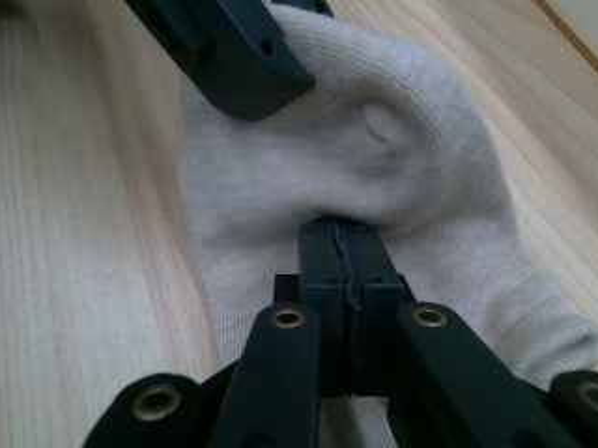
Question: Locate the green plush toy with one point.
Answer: not in view

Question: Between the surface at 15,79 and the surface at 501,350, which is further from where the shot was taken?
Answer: the surface at 15,79

